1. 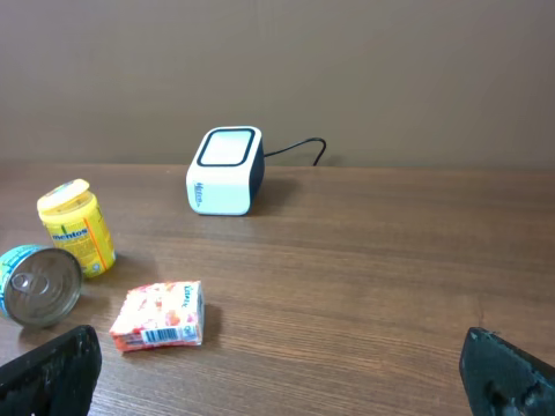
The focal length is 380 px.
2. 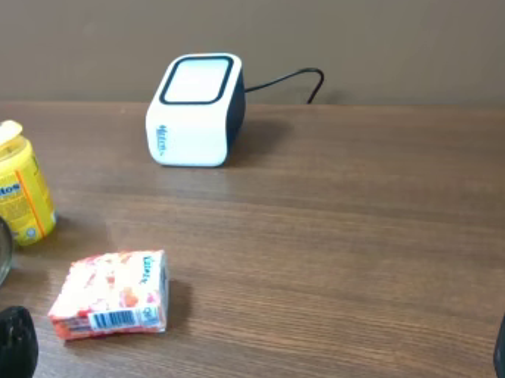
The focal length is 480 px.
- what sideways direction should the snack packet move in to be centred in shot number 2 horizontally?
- right
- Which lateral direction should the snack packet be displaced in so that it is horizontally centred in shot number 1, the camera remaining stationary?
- right
